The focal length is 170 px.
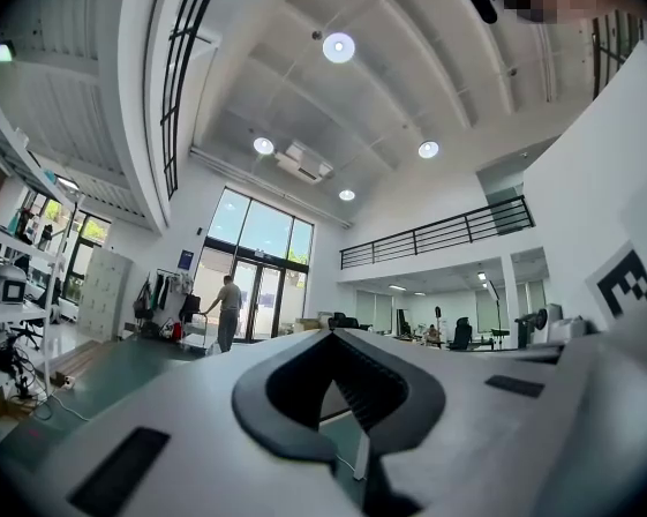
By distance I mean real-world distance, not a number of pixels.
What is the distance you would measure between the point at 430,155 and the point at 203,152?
6422mm

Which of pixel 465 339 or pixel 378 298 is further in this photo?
pixel 378 298

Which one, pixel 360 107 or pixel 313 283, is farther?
pixel 313 283

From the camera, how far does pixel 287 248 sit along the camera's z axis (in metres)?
6.30

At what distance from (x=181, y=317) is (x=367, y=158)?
7.21 m

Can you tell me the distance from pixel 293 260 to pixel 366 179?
4.25 metres

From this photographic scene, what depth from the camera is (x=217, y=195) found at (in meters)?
4.68

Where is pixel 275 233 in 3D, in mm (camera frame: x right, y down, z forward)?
(-1738, -875, 6080)

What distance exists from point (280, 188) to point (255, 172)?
101.7cm

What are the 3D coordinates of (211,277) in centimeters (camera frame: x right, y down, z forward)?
(-314.3, 57.2, 447.7)

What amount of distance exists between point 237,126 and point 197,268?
4.31 metres

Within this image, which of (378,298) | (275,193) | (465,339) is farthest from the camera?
(378,298)

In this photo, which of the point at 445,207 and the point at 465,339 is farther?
the point at 445,207

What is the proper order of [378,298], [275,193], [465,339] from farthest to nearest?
[378,298] → [275,193] → [465,339]

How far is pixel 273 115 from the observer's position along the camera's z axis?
3999 millimetres

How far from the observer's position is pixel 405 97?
11.026 ft

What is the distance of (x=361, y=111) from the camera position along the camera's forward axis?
3932mm

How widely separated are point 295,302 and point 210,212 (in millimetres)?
4021

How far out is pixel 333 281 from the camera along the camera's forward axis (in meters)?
6.99

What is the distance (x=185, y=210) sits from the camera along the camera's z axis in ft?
13.04

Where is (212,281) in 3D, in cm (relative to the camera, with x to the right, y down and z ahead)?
(-311.2, 66.8, 448.7)

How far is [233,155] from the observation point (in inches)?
188.00

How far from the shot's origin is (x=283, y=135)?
15.206 ft
